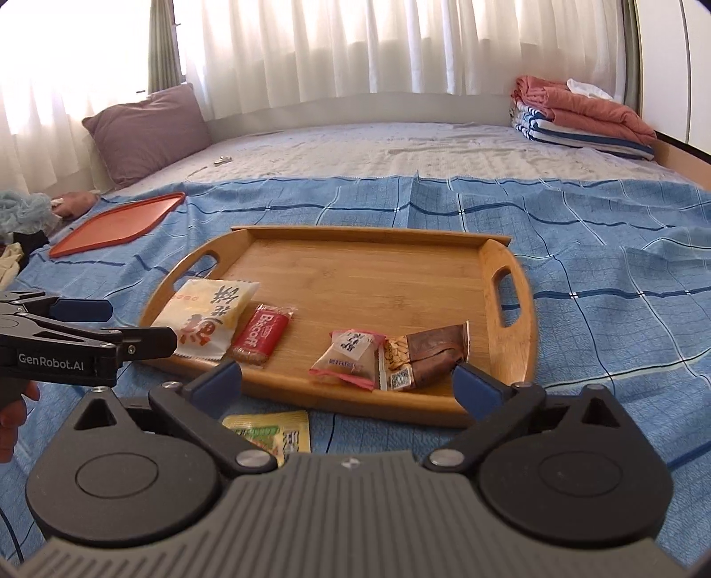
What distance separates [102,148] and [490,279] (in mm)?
1497

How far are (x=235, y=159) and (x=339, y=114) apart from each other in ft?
2.049

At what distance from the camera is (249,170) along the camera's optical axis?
88.5cm

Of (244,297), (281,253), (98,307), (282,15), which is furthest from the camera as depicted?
(282,15)

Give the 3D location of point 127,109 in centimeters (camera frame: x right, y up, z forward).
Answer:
(-97.1, 75.1, 104.1)

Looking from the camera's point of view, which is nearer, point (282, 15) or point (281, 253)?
point (281, 253)

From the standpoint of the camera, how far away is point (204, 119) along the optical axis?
1512mm

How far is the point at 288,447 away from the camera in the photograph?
0.200 meters

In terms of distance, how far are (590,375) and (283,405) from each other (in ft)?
0.804

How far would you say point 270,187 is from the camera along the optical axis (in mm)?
608

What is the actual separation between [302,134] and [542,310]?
1310 millimetres

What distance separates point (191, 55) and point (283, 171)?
1282mm

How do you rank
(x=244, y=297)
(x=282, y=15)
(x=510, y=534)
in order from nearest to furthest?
(x=510, y=534), (x=244, y=297), (x=282, y=15)

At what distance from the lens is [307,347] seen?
274mm

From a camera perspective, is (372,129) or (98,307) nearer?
(98,307)

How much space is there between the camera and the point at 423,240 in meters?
0.397

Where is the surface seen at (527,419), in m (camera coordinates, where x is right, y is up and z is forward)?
(0.044, -0.035, 0.071)

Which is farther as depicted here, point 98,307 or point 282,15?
point 282,15

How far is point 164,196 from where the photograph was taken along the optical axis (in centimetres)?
75.4

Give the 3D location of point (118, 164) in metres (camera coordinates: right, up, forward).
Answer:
(-0.983, 0.499, 1.075)

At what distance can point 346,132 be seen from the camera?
1.259m

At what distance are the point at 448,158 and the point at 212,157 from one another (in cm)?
92.7

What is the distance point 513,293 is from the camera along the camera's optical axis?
30.0 cm
